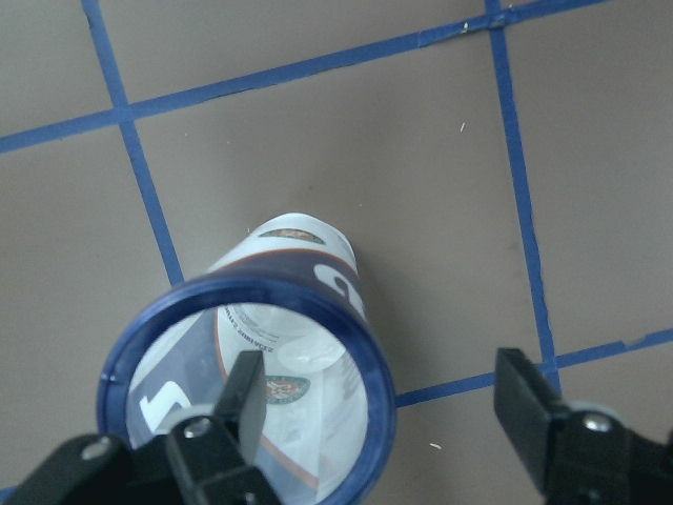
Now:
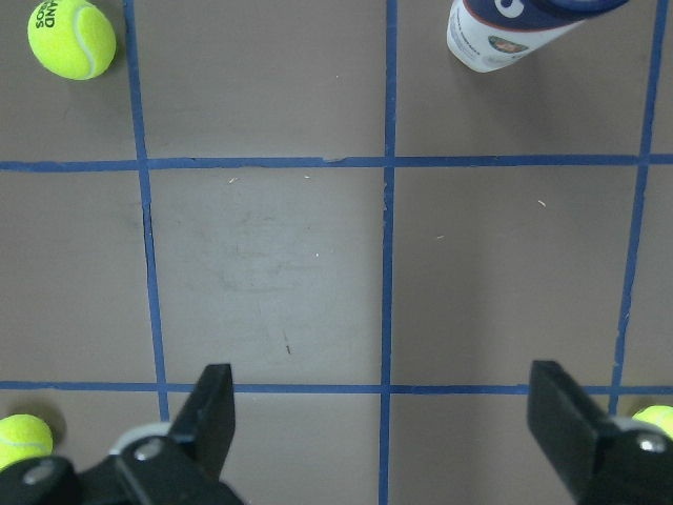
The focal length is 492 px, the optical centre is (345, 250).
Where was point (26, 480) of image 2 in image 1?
on the gripper
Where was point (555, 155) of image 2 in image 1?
[436, 386]
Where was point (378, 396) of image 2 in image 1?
out of view
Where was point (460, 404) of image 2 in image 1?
out of view
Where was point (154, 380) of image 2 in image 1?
out of view
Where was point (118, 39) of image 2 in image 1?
out of view
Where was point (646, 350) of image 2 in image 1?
out of view
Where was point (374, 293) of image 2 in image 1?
out of view
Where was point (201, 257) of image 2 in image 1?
out of view
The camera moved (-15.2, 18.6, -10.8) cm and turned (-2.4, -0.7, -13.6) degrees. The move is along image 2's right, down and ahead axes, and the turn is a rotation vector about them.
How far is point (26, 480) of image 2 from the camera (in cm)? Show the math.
In image 1: it moves with the camera, so can't triangulate
Depth ≈ 8.9 cm
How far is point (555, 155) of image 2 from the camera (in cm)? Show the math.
In image 1: (436, 386)
Lens distortion: small
Corrected for the turn = (436, 386) rotated by (2.4, 0.7, 13.6) degrees = (409, 383)
Parallax in y = 383 − 155 = 228 px
Pixels from centre = 383 − 250 = 133 px
Depth = (focal length × move down − pixels from centre × move ahead) ÷ parallax = (492 × 18.6 − 133 × (-10.8)) ÷ 228 = (9151.2 − (-1436.4)) ÷ 228 = 10587.6 ÷ 228 = 46.4 cm
